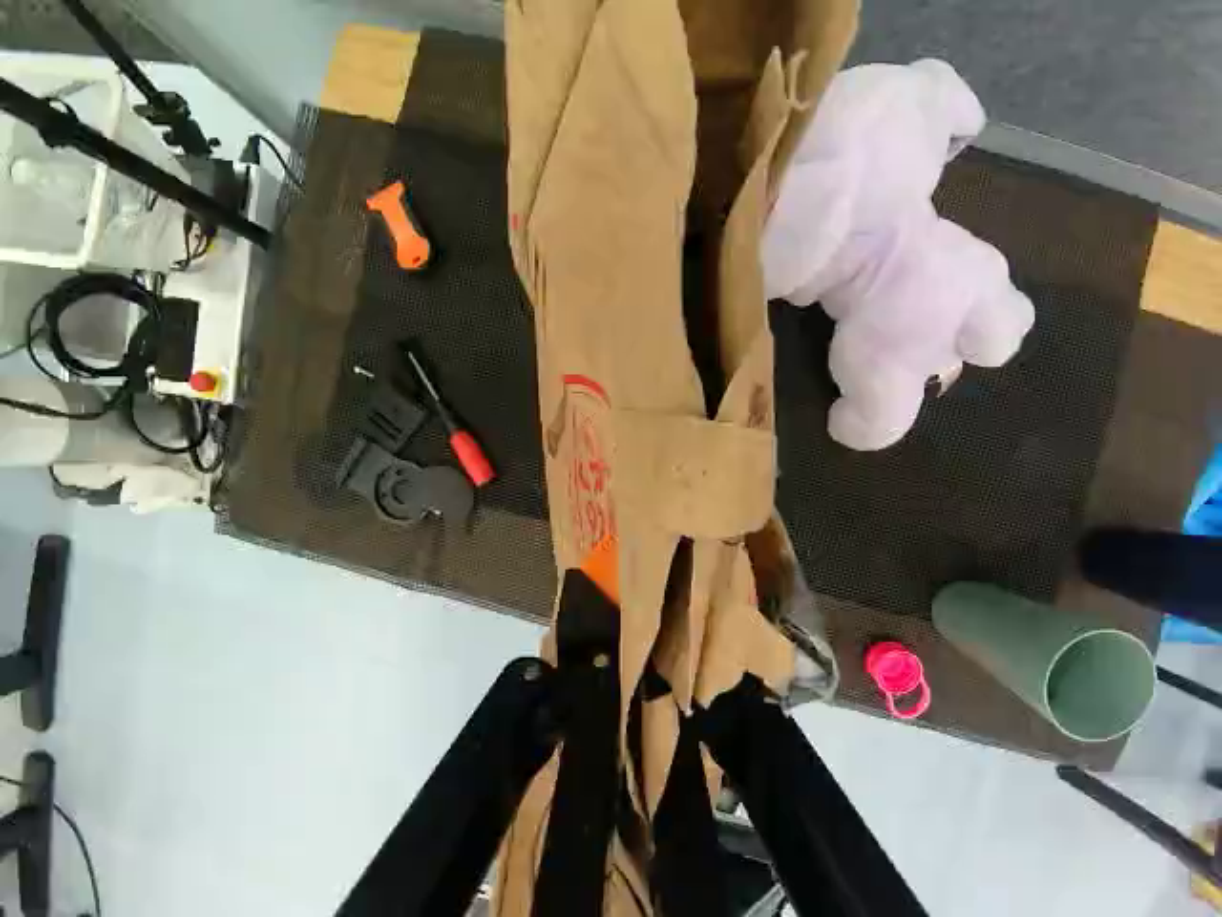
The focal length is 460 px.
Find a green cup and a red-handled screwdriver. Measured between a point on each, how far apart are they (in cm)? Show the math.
Green cup: pixel (1083, 673), depth ~ 38.3 cm
Red-handled screwdriver: pixel (472, 459), depth ~ 49.9 cm
Gap in the image plane ~ 59.7 cm
Depth gap = 49.9 - 38.3 = 11.6 cm
Total distance = sqrt(gap in the image plane**2 + depth gap**2) = sqrt(59.7**2 + 11.6**2) = 60.8 cm
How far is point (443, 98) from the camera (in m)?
0.499
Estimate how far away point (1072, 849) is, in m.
1.150
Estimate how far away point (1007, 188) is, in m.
0.476
